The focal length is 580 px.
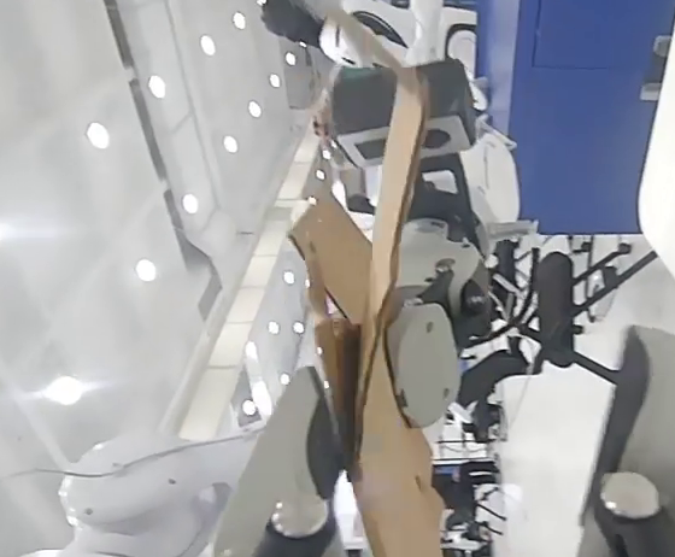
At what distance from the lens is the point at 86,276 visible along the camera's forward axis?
4.848 m

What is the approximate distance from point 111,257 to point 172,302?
839 millimetres

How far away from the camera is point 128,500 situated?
0.525 metres

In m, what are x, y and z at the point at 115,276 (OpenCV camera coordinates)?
(-1.811, -0.026, 5.159)

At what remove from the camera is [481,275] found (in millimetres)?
311

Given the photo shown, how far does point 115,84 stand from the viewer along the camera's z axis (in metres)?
5.379

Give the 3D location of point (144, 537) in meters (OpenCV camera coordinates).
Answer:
(-0.176, 0.234, 0.527)

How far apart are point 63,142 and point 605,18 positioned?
4.653 m

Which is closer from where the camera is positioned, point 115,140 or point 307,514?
point 307,514

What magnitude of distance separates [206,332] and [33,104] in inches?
101.05

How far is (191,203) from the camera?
6.197m

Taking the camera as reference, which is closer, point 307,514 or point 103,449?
point 307,514

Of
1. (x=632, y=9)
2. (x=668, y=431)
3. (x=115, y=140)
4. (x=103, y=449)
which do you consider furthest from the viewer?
(x=115, y=140)

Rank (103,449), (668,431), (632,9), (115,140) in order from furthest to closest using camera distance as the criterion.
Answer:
1. (115,140)
2. (632,9)
3. (103,449)
4. (668,431)

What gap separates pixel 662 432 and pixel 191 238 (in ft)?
21.029

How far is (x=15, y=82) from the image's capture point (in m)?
4.397

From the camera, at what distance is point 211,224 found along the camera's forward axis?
6539 millimetres

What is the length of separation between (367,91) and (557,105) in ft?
2.440

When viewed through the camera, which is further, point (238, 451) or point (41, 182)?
point (41, 182)

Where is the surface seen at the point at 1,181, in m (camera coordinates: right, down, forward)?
(-2.199, -0.648, 4.220)

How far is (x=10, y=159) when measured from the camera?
4.291 m

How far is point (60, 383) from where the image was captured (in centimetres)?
445.1

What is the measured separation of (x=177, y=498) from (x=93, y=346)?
4.624 m
